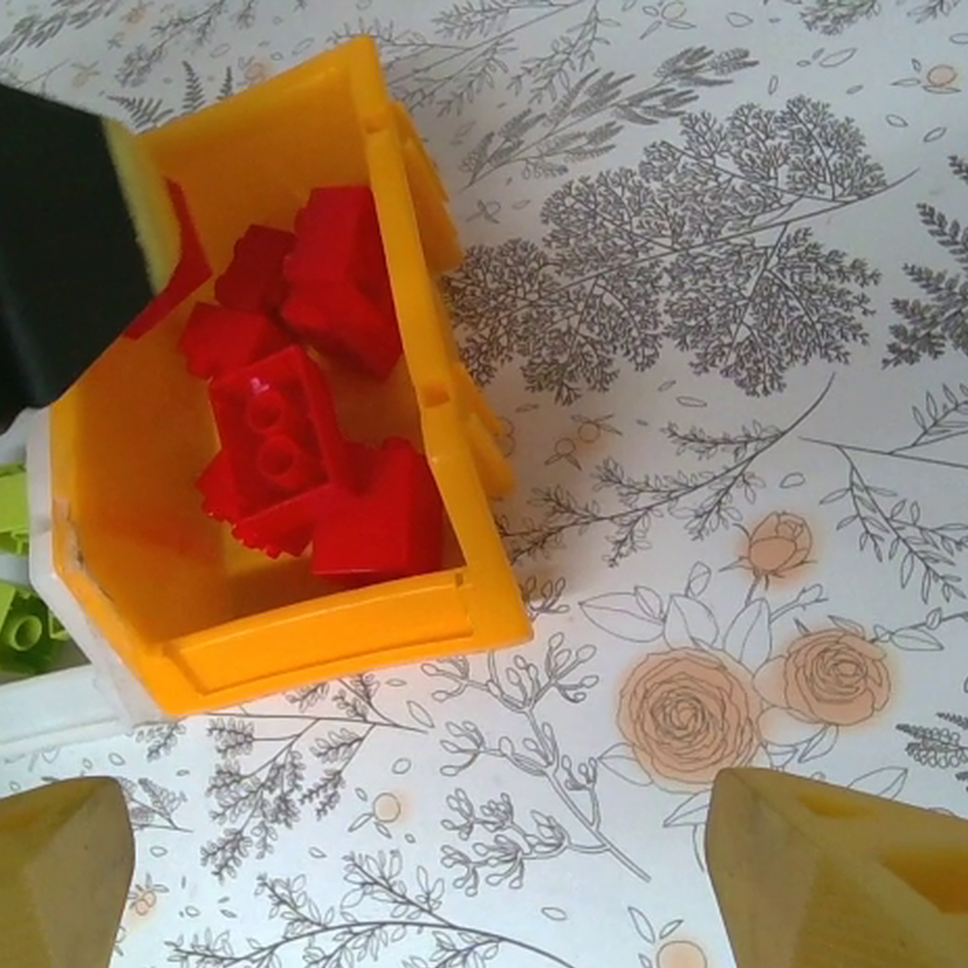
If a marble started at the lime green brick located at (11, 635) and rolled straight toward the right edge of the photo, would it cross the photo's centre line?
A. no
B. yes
B
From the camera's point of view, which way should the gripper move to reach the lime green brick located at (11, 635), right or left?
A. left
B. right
A
